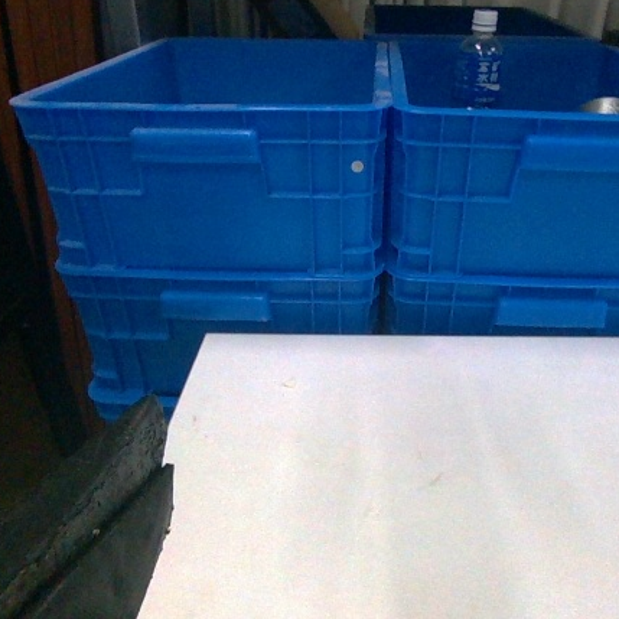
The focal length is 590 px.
### Estimate the left/right move needed to align the gripper with the dark-blue crate near <192, 153>. Round it.
14cm left

### Project the fingertip-to-dark-blue crate near <192, 153> vector onto the approach axis: how long is it? Round it.
38cm

